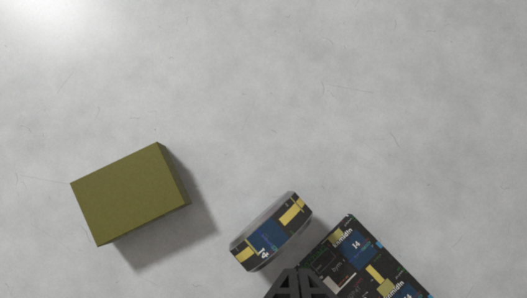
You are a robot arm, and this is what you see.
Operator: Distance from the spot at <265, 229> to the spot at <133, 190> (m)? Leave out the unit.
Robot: 0.14
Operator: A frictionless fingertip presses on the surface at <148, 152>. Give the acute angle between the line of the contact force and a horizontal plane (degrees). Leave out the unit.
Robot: 90
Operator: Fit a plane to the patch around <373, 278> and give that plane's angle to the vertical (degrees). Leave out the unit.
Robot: 90
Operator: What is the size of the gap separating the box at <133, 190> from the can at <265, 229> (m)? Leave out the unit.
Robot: 0.06
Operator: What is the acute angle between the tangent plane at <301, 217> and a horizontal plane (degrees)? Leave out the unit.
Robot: 44
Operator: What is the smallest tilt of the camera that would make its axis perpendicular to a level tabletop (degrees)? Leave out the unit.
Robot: 7
